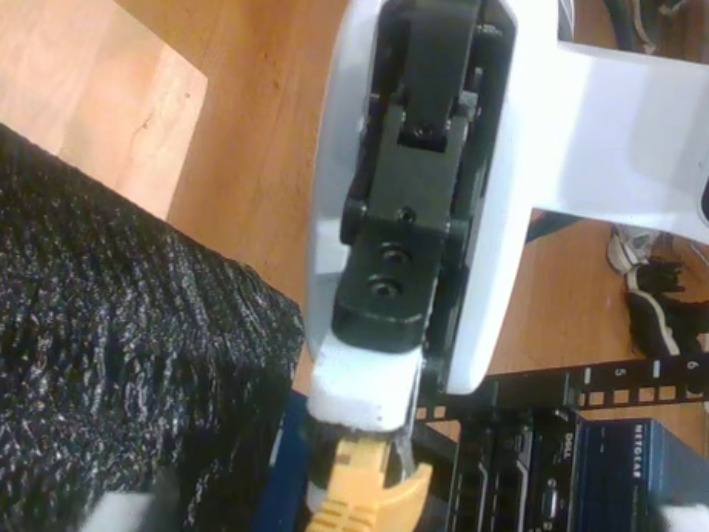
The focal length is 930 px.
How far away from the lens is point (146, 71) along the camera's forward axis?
67.8 cm

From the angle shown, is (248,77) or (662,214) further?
(248,77)

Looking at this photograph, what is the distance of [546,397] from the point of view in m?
0.563

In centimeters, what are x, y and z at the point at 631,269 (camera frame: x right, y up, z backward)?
(95.5, -1.3, -319.0)

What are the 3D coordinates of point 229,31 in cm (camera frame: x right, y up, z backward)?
(-23.7, 44.9, -183.4)

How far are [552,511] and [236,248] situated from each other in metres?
1.288

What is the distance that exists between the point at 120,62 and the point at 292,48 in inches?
52.98

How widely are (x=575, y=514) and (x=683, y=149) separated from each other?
0.304 metres

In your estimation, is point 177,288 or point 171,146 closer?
point 177,288

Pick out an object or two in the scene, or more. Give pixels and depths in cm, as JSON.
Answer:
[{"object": "wrap", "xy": [49, 325], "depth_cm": 48.8}]

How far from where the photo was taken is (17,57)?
599mm

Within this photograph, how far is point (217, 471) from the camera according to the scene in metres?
0.566

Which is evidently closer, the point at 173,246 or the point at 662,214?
the point at 662,214

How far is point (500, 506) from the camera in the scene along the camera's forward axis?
1.824 feet

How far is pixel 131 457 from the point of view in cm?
51.9

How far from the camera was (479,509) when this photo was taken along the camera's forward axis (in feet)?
1.851

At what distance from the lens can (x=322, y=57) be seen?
2043 millimetres

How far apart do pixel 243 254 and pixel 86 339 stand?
50.42 inches
